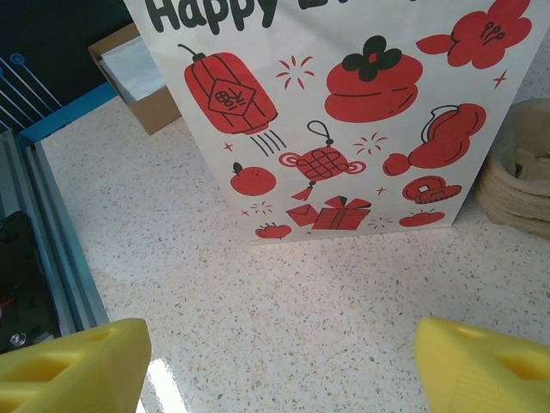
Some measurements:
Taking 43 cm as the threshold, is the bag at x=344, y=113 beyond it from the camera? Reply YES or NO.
NO

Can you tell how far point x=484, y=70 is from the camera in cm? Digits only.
18.9

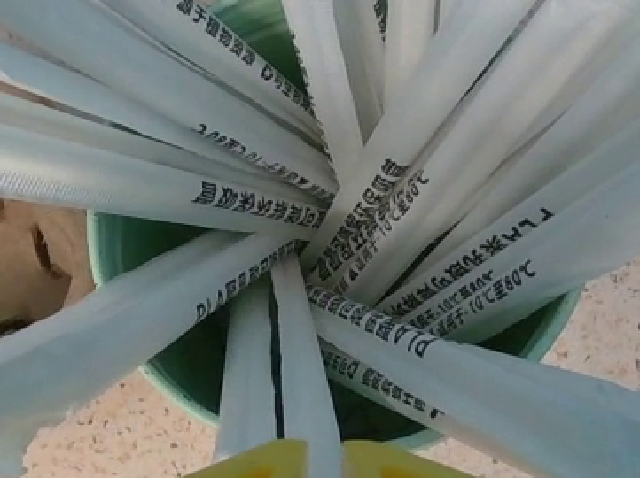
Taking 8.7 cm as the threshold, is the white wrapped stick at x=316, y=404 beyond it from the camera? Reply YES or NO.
YES

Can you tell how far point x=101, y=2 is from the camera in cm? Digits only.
12.4

